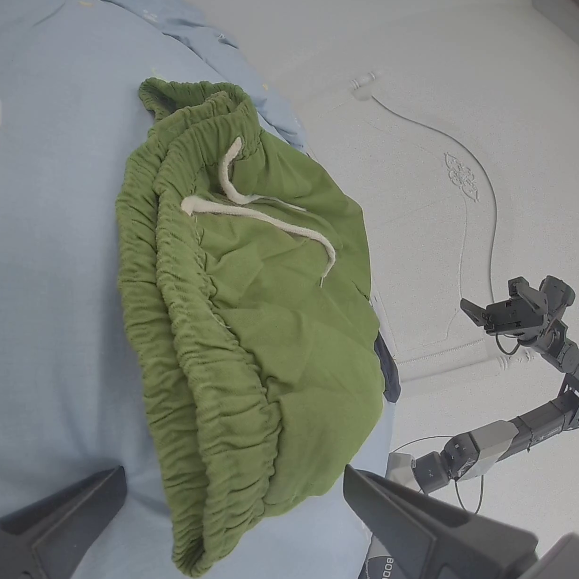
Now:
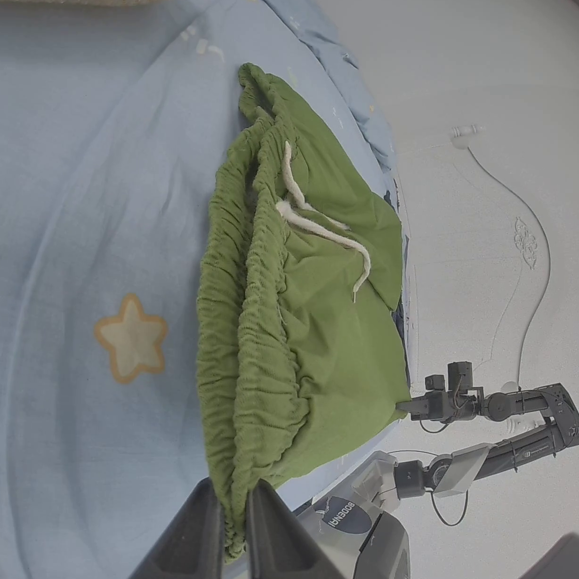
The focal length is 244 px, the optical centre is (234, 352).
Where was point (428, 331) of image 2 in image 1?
[392, 299]
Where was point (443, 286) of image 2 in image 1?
[393, 249]
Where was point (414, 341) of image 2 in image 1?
[382, 314]
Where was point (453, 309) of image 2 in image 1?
[411, 270]
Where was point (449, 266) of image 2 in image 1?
[394, 226]
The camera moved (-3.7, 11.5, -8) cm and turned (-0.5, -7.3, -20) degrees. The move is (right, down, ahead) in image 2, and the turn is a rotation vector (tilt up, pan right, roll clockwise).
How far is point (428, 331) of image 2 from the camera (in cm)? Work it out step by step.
Same point in image 1: (392, 299)
Lens distortion: too large to triangulate
Estimated depth ≈ 81.5 cm
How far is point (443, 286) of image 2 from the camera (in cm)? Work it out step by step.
Same point in image 1: (393, 249)
Lens distortion: too large to triangulate
Estimated depth ≈ 77.8 cm
